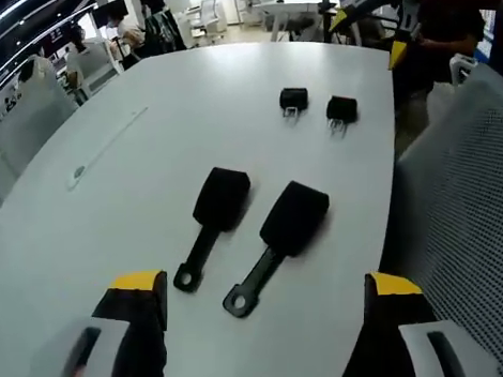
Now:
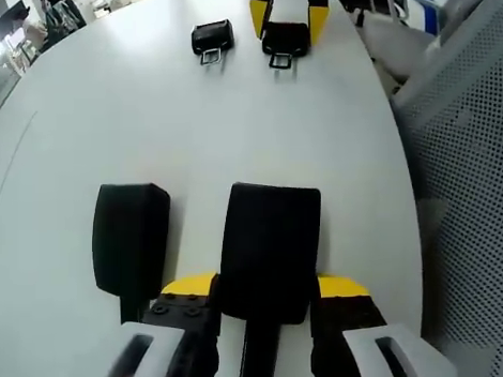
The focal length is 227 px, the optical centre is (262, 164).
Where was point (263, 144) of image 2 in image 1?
[308, 171]
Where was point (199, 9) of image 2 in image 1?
[288, 69]
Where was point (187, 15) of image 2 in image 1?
[279, 73]
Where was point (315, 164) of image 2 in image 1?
[334, 188]
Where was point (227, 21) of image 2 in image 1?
[305, 90]
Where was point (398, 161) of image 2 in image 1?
[387, 197]
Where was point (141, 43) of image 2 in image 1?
[243, 87]
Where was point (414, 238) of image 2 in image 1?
[383, 243]
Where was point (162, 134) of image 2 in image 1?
[251, 153]
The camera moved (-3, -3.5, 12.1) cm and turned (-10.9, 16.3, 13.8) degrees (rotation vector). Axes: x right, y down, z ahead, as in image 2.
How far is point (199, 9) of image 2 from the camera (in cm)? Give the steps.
Match in image 1: (288, 69)
Lens distortion: too large to triangulate
Depth by eye ≈ 31.4 cm
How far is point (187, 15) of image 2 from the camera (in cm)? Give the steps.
Match in image 1: (279, 73)
Lens distortion: too large to triangulate
Depth by eye ≈ 30.4 cm
